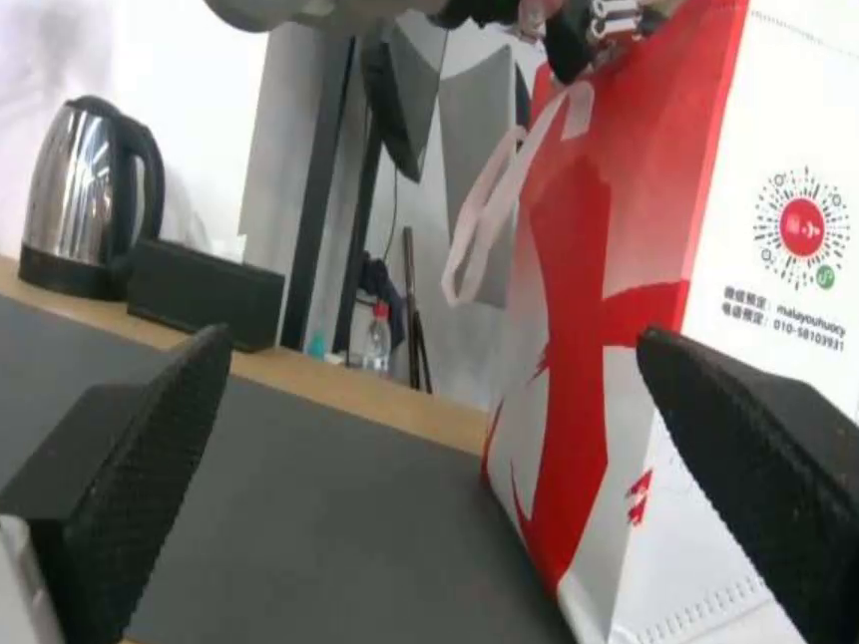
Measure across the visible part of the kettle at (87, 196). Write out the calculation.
True span ≈ 20.1 cm
Edge pixels: (31, 187), (163, 209)
Span in the image = √((163 − 31)² + (209 − 187)²) = 134 px
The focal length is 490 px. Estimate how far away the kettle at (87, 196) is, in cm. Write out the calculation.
Depth = focal length × true span ÷ span in the image = 490 × 20.1 ÷ 134 = 73.5 cm
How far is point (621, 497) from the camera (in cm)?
28.4
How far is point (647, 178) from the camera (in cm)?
28.6
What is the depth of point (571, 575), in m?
0.31
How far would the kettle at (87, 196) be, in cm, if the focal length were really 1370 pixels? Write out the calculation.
Depth = focal length × true span ÷ span in the image = 1370 × 20.1 ÷ 134 = 205.5 cm
